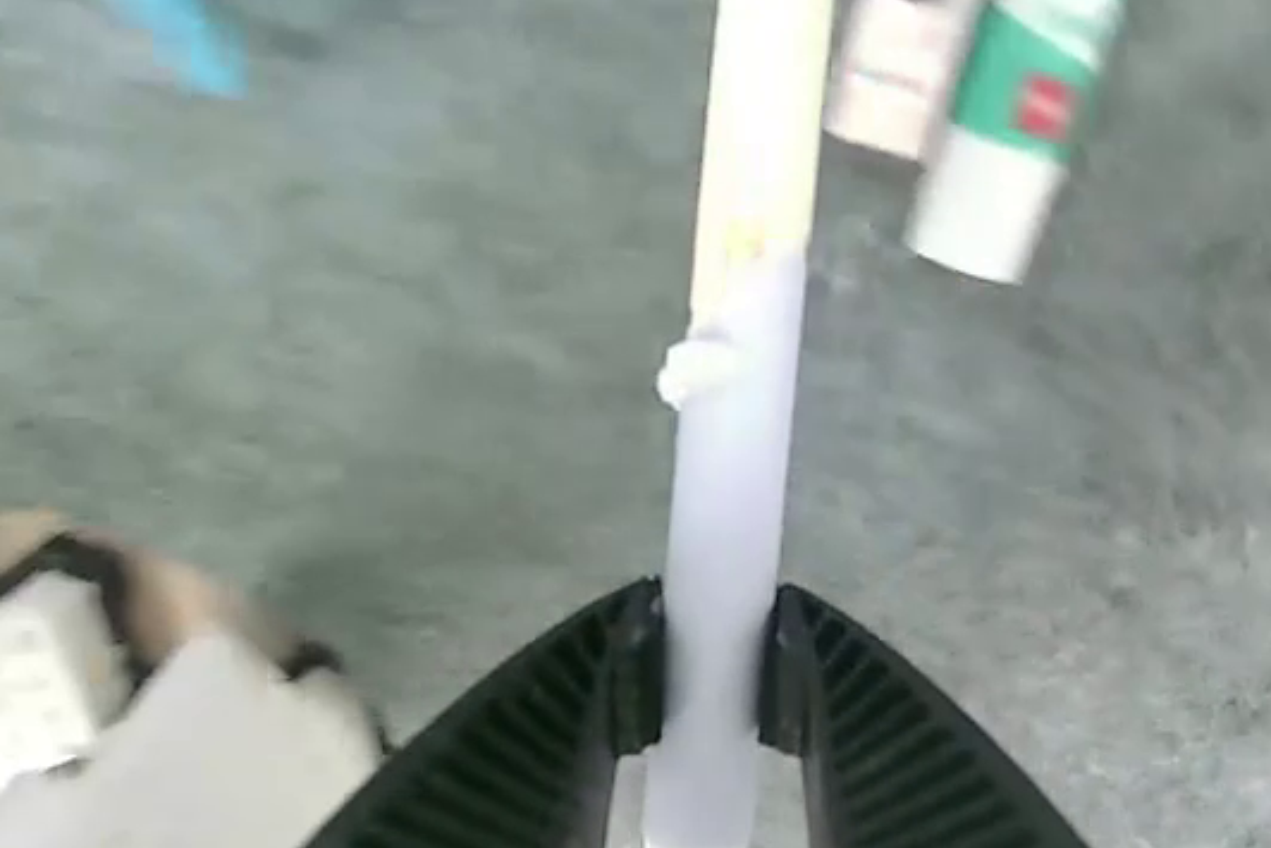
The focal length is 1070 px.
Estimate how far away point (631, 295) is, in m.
0.204
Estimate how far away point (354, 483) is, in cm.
21.7
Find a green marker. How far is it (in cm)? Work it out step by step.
Location: (995, 175)
Edges: (972, 41), (1091, 83)
Span in the image = sqrt((1091 - 972)^2 + (83 - 41)^2) = 126 px
Actual span ≈ 2.2 cm
Distance = focal length * actual span / span in the image = 1070 * 2.2 / 126 = 18.7 cm
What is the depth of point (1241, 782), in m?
0.257
